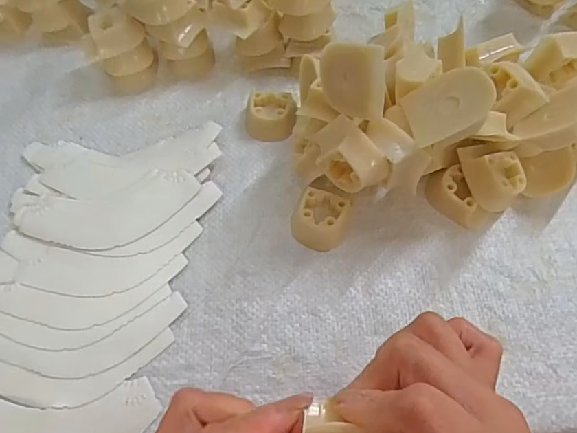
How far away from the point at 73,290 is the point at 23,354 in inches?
1.78

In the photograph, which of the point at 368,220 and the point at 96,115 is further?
the point at 96,115

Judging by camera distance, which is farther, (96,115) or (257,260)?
(96,115)

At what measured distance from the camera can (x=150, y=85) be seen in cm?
36.3

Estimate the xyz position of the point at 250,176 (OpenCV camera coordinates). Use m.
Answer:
(-0.028, -0.029, 0.323)

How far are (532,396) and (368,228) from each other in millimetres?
137

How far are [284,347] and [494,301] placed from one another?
0.447 ft

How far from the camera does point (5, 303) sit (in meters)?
0.278

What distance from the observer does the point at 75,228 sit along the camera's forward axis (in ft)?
0.979

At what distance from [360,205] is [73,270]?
0.195 metres

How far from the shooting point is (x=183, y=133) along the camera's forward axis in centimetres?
33.7

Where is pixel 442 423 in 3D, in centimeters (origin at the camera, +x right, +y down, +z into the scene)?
(5.0, 6.8, 14.6)

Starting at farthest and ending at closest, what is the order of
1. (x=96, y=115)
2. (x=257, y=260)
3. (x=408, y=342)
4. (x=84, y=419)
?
(x=96, y=115) → (x=257, y=260) → (x=84, y=419) → (x=408, y=342)

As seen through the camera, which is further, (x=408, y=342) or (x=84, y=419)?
(x=84, y=419)

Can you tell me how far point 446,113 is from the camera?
24.4 cm

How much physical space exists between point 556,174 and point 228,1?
25.8 cm

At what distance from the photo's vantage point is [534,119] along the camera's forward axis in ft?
0.873

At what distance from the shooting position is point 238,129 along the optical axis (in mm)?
345

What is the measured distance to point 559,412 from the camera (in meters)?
0.252

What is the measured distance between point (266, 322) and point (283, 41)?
219 millimetres

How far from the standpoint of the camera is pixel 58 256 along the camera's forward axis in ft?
0.956

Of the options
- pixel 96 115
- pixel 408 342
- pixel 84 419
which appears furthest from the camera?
pixel 96 115

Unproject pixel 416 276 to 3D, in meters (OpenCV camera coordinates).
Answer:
(0.084, 0.039, 0.290)
